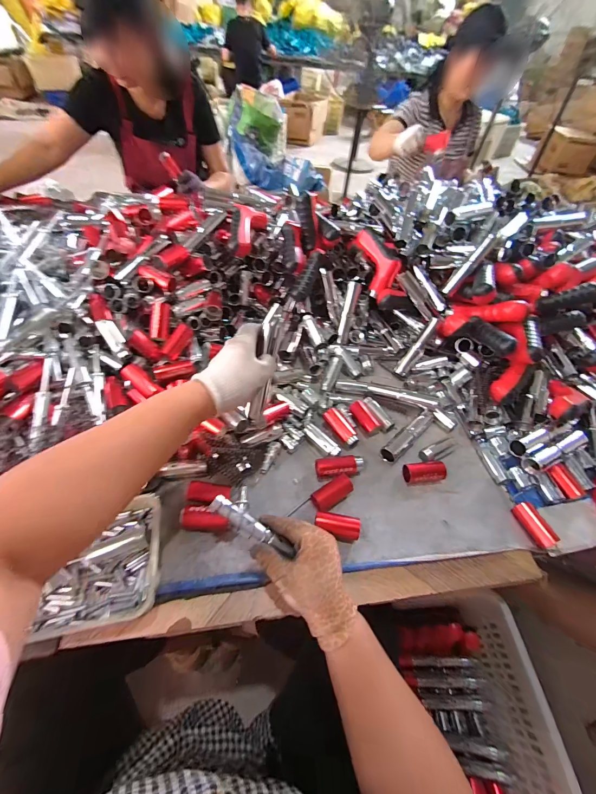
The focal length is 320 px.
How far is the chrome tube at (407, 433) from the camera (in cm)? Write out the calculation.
Endpoints: (383, 460), (431, 412)
Actual size: about 11.8 cm
Apparent size = sqrt((431 - 383)^2 + (460 - 412)^2) = 68 px
Distance = focal length * actual size / apparent size = 320 * 11.8 / 68 = 55.5 cm
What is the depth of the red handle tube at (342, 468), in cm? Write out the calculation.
Endpoints: (315, 469), (364, 464)
Actual size: about 7.8 cm
Apparent size = sqrt((364 - 315)^2 + (469 - 464)^2) = 49 px
Distance = focal length * actual size / apparent size = 320 * 7.8 / 49 = 50.9 cm
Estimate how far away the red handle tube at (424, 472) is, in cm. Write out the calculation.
Endpoints: (402, 475), (447, 470)
Actual size: about 7.1 cm
Apparent size = sqrt((447 - 402)^2 + (475 - 470)^2) = 45 px
Distance = focal length * actual size / apparent size = 320 * 7.1 / 45 = 50.5 cm
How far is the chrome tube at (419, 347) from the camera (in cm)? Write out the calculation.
Endpoints: (439, 319), (397, 376)
Actual size: about 14.2 cm
Apparent size = sqrt((439 - 397)^2 + (376 - 319)^2) = 71 px
Distance = focal length * actual size / apparent size = 320 * 14.2 / 71 = 64.0 cm
